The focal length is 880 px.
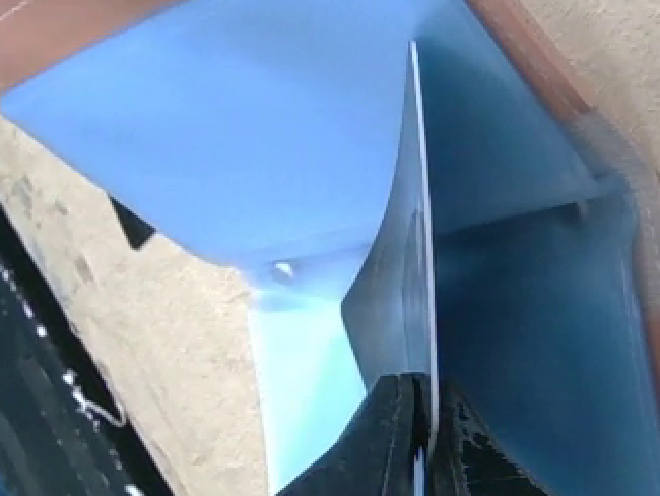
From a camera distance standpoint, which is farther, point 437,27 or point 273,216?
point 273,216

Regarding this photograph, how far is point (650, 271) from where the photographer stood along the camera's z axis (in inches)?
5.57

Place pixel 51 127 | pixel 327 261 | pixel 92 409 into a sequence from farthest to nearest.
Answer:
pixel 92 409, pixel 327 261, pixel 51 127

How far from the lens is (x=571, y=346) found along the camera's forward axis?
15.0cm

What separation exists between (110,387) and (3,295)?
0.177ft

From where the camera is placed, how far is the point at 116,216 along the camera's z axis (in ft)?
0.82

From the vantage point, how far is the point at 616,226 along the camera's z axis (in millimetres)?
144

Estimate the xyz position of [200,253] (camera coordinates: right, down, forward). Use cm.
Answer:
(-2.7, 0.1, 19.4)

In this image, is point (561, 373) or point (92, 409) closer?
point (561, 373)

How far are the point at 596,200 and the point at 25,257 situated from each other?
0.648ft

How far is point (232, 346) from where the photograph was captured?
222 millimetres

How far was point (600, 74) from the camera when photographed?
146 millimetres

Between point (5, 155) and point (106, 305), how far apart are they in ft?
0.21

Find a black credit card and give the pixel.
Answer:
[421,218]

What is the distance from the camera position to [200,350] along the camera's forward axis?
23.0 centimetres

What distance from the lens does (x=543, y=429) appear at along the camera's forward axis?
0.15 m

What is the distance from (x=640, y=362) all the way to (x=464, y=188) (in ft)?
0.14

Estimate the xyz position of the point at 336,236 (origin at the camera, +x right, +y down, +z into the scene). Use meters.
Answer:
(0.002, -0.002, 0.177)
